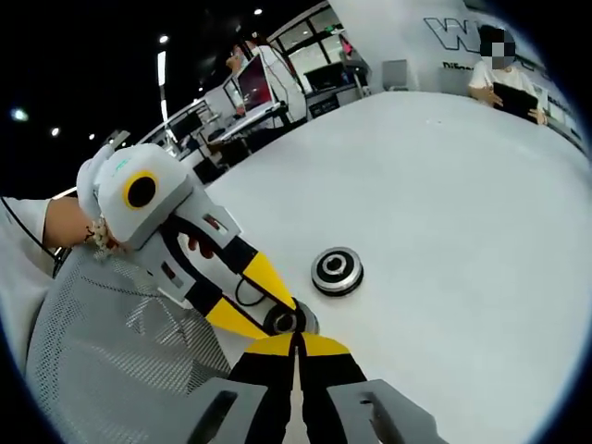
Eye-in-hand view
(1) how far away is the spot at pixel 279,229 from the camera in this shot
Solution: Approx. 0.248 m.
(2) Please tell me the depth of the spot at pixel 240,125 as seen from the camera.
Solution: Approx. 0.587 m.
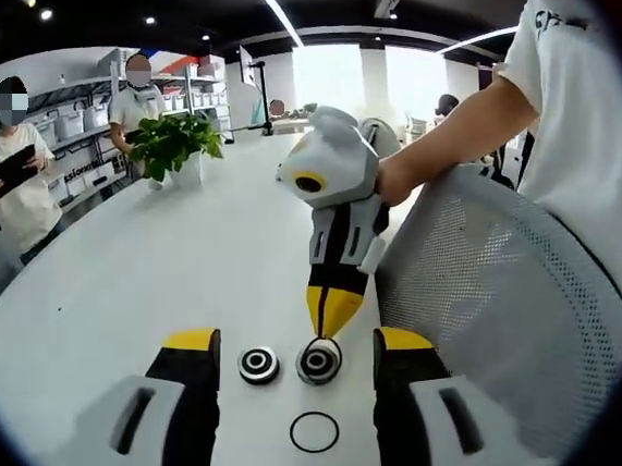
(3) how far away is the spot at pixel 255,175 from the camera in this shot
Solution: Approx. 0.804 m.
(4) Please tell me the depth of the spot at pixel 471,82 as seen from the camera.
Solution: Approx. 4.058 m.
